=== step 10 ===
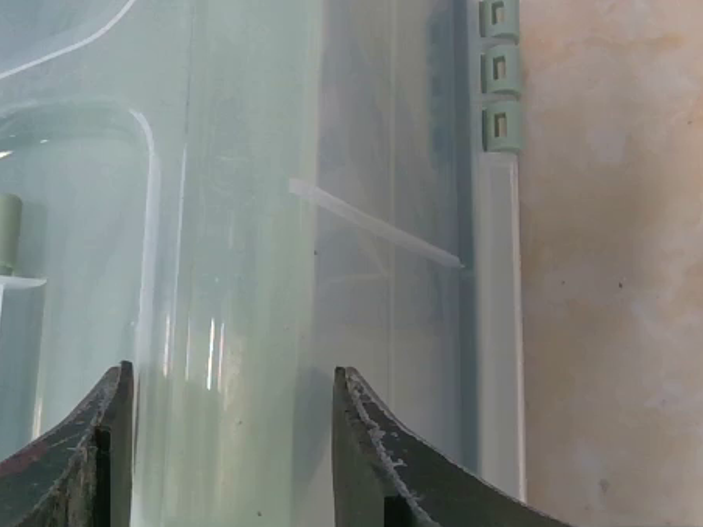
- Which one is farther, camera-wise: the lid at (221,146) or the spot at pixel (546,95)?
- The spot at pixel (546,95)
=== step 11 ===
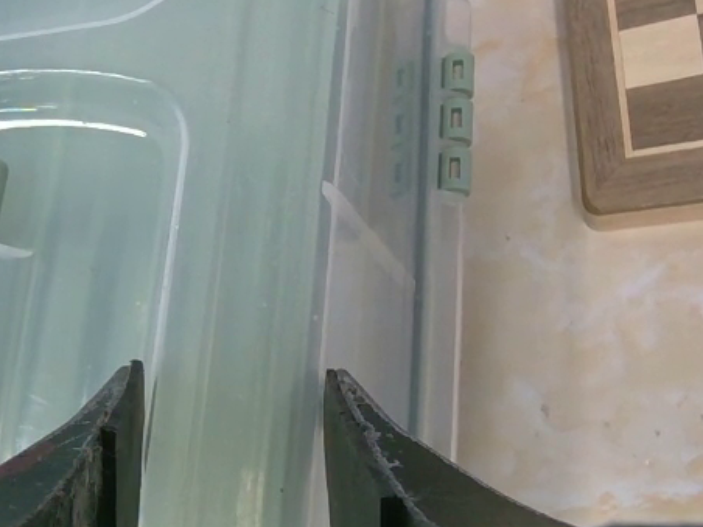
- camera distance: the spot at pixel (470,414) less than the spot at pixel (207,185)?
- Nope
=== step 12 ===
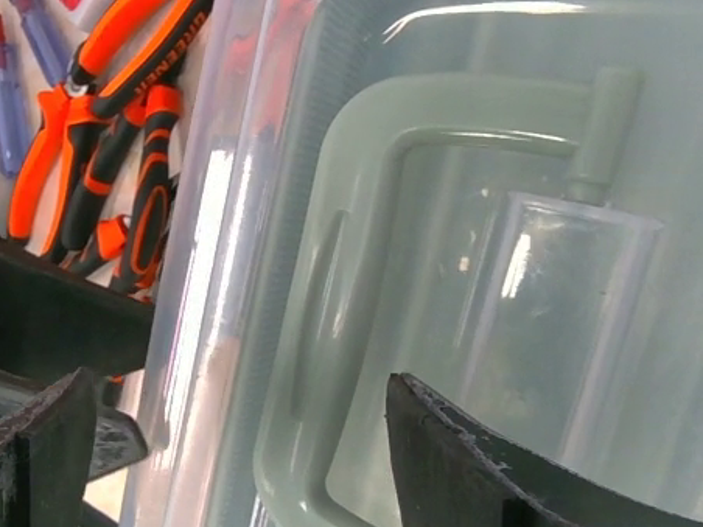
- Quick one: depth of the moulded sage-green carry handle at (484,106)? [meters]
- 0.152 metres
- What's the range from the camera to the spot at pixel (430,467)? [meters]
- 0.115 metres
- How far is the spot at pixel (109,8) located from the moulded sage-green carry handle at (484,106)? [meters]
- 0.322 metres
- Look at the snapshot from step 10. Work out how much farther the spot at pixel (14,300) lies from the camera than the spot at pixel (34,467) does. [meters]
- 0.098 metres
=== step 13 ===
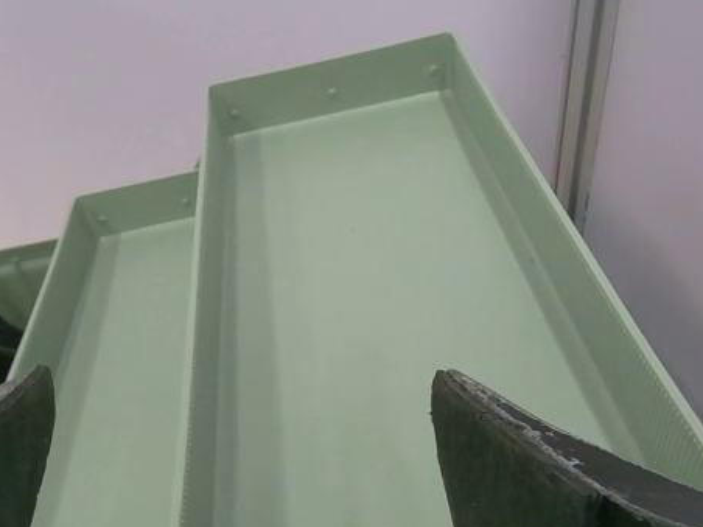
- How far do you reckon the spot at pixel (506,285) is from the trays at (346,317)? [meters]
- 0.077 metres
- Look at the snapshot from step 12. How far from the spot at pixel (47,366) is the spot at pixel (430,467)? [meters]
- 0.167 metres
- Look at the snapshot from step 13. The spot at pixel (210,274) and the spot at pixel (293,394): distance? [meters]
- 0.076 metres
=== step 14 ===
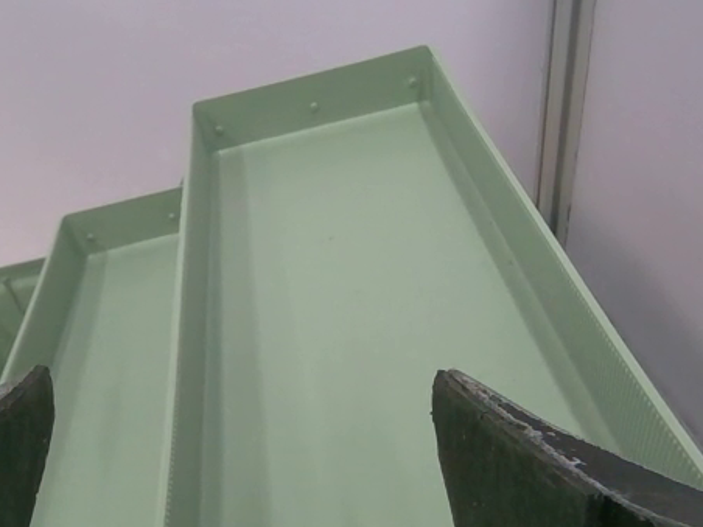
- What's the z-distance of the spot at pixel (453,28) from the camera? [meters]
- 0.685 metres
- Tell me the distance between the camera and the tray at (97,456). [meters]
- 0.353 metres
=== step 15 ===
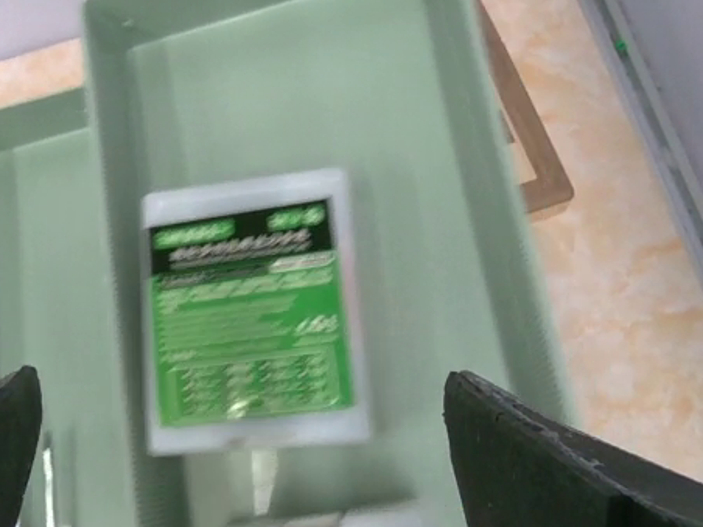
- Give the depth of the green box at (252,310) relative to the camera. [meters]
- 0.249 metres
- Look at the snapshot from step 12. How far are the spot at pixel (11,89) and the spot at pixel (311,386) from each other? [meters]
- 0.410 metres
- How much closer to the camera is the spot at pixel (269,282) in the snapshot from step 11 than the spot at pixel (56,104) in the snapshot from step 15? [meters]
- 0.226 metres
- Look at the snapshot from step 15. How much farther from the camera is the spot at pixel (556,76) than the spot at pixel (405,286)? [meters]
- 0.280 metres
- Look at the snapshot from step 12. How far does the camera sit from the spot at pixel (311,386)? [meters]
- 0.160 metres
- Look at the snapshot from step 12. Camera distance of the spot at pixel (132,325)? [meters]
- 0.225 metres
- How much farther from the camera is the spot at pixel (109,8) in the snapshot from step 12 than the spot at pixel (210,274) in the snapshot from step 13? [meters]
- 0.067 metres
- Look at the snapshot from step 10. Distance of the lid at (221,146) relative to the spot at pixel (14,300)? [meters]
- 0.076 metres
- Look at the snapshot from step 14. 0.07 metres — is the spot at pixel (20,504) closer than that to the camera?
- Nope
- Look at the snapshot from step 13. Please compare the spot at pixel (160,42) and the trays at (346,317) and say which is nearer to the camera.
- The trays at (346,317)
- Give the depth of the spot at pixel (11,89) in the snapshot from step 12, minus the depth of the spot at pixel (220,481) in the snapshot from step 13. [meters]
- 0.198 metres
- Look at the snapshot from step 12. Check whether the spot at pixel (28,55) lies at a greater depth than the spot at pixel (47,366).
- Yep
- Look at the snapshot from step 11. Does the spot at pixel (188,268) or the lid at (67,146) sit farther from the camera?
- The lid at (67,146)
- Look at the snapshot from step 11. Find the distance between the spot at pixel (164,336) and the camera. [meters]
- 0.162 metres
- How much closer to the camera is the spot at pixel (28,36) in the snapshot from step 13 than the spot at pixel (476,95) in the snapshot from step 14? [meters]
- 0.106 metres
